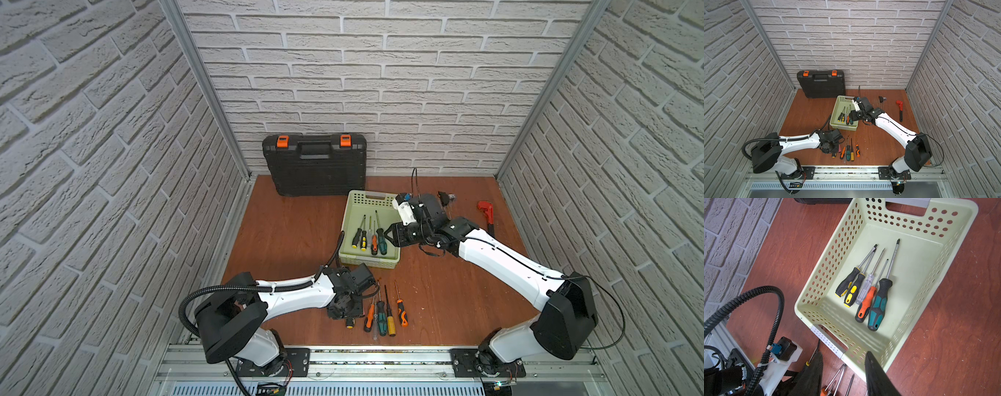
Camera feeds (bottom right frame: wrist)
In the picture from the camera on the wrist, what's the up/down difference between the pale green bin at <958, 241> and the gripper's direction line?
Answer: Up 8.2 centimeters.
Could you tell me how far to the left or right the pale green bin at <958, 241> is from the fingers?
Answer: Right 16.1 centimeters.
